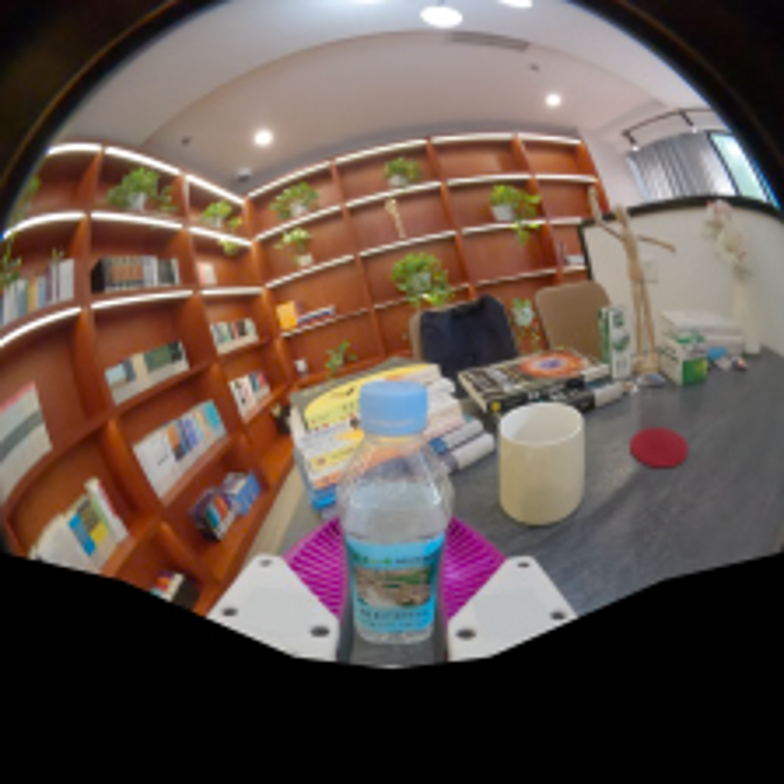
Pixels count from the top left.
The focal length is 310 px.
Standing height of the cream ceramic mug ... 9 centimeters
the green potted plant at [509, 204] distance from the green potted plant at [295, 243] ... 174 centimeters
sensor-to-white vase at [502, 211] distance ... 200 centimeters
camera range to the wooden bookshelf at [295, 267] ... 237 centimeters
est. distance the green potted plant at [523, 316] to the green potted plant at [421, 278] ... 90 centimeters
